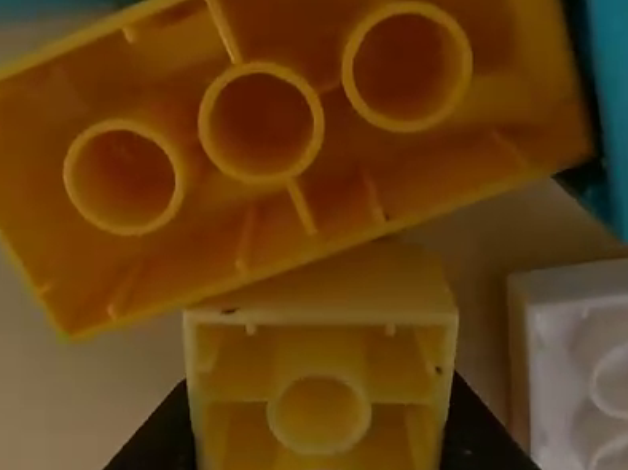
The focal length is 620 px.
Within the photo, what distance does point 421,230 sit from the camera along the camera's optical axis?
99mm

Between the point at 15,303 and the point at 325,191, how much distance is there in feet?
0.20

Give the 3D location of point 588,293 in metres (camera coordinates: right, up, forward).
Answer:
(0.040, -0.009, 0.091)

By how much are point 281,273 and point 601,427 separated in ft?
0.19

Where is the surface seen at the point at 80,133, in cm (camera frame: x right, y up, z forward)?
(-3.0, 1.3, 7.8)

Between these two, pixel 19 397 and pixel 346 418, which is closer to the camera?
pixel 346 418

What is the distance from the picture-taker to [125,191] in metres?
0.08

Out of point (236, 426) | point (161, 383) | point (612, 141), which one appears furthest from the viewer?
point (161, 383)

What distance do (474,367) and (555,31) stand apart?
0.07 metres

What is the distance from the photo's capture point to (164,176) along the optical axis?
0.270ft

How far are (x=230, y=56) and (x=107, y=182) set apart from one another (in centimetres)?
2.4

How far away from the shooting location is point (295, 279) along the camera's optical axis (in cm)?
8.3

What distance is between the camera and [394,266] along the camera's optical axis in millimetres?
88

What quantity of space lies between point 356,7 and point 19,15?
0.04 metres

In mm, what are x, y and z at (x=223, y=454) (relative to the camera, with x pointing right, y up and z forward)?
(-11, -28, 81)

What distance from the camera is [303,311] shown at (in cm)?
7.5

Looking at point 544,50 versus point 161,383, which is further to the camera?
point 161,383

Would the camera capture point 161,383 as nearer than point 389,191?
No

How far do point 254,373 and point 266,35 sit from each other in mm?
41

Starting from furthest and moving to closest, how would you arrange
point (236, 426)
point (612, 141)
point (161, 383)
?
1. point (161, 383)
2. point (236, 426)
3. point (612, 141)

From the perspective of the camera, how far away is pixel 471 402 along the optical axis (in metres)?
0.08

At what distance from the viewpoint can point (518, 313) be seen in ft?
0.32

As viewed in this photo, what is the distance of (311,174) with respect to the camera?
79 mm
